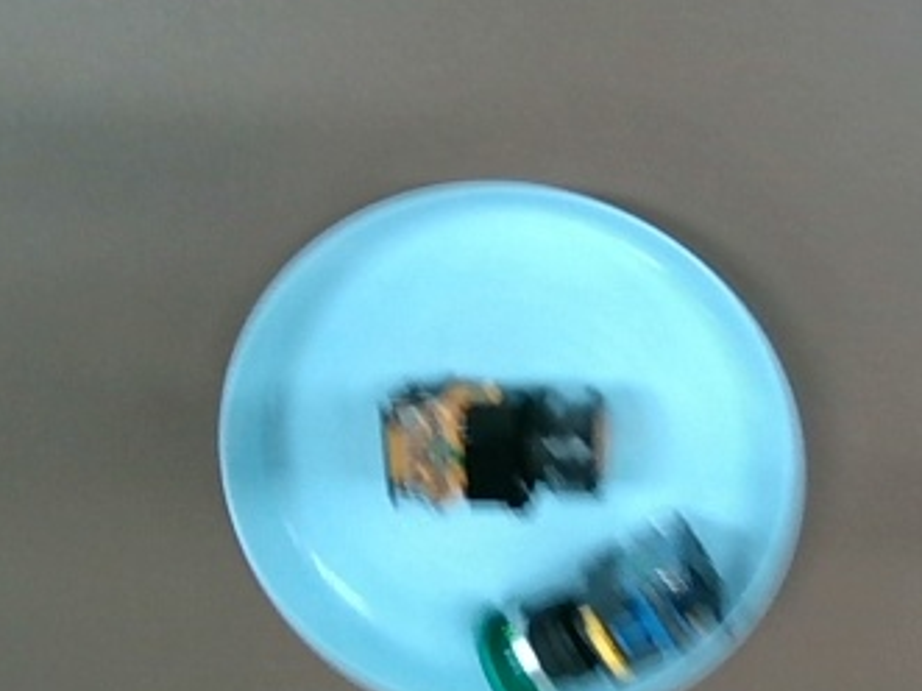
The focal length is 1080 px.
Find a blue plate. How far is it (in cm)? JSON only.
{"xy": [505, 280], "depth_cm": 34.6}
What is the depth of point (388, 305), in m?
0.350
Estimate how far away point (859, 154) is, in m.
0.333
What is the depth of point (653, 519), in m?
0.365
